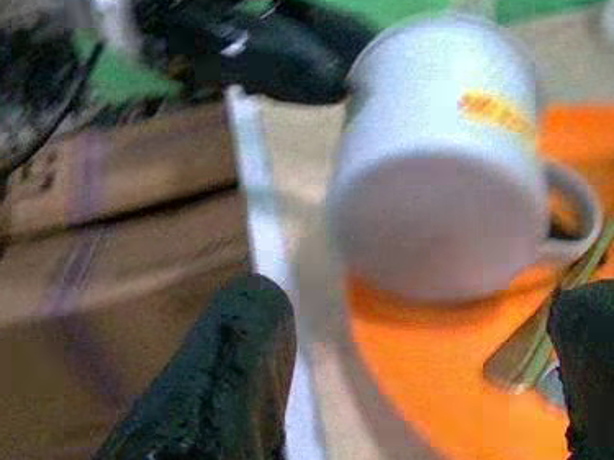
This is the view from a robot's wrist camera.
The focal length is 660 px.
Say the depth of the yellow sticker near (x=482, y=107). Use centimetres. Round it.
22 centimetres
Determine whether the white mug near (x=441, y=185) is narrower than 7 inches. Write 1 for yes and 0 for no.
1
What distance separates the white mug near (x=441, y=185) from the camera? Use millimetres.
219 millimetres
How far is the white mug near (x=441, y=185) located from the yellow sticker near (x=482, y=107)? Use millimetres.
32 millimetres
